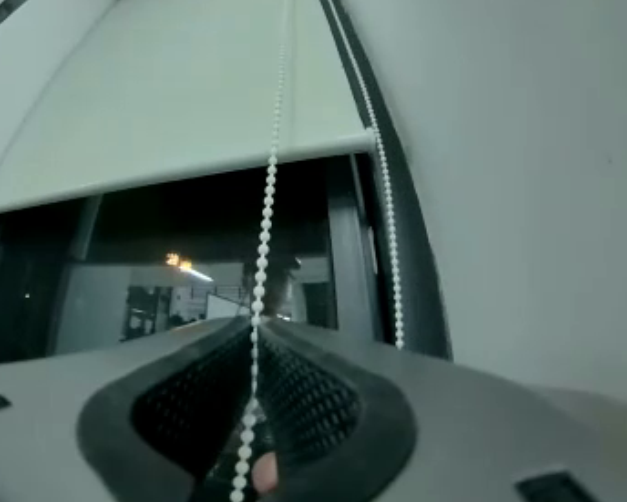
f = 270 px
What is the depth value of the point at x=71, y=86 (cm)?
39.9
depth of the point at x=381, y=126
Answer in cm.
27.1
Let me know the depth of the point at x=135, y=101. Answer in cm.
33.2
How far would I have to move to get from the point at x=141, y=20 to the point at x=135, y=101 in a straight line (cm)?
41.0
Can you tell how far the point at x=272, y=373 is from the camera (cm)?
10.4
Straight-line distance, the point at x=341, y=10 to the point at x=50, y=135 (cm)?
60.7
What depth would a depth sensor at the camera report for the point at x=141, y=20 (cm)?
45.8
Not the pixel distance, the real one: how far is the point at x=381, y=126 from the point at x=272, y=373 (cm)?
25.6
